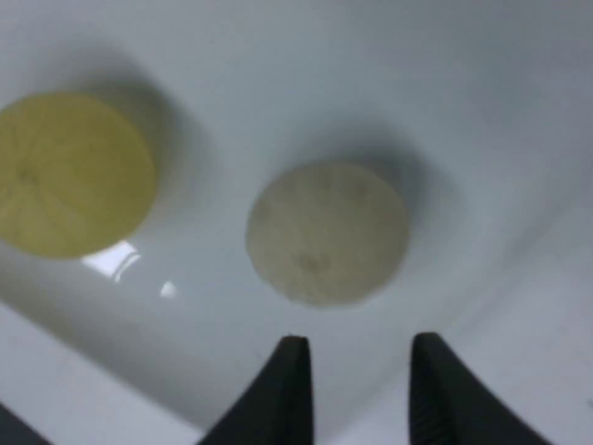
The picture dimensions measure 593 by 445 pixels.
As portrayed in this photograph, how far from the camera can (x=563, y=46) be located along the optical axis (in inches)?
7.64

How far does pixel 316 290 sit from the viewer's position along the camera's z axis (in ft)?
0.642

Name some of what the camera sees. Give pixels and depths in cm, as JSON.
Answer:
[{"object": "yellow bun", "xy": [62, 172], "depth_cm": 19.5}, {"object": "beige bun", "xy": [327, 232], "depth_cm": 18.6}]

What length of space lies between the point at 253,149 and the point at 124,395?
0.410ft

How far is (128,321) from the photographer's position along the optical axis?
0.245 meters

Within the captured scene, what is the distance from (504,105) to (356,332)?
10.6cm

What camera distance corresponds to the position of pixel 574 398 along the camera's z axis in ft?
0.746

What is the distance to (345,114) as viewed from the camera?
21.0 cm

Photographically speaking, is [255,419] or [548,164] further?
[548,164]

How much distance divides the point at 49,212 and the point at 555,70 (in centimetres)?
18.3

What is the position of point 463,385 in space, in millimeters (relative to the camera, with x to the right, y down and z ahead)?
(27, 27, 90)

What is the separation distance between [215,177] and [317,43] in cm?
6.4

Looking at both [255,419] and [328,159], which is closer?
[255,419]

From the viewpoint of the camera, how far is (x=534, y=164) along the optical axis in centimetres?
20.8

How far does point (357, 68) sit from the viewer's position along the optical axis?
205mm

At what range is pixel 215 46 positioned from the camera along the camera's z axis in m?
0.212

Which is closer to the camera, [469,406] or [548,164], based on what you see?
[469,406]

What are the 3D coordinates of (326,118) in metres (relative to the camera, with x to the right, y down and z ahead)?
(0.011, -0.039, 0.212)
